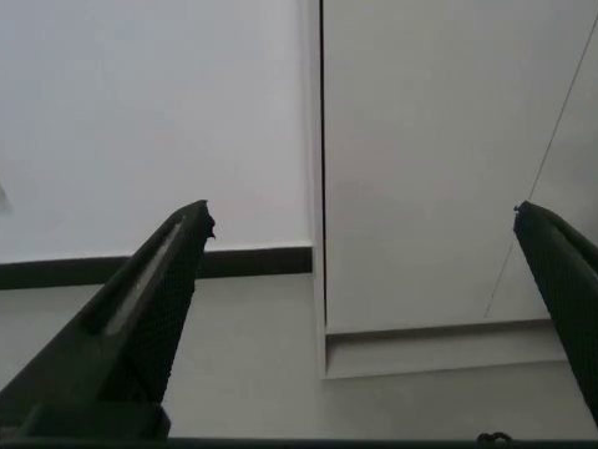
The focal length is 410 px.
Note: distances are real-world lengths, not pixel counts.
line length point (574, 131) to point (527, 291) - 229mm
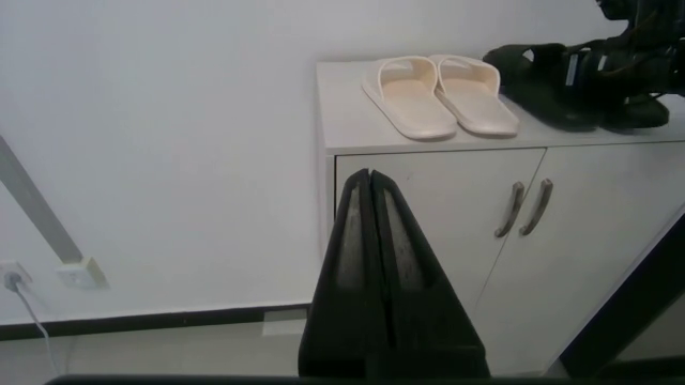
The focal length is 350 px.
line length point (101, 64) to point (30, 164) - 224mm
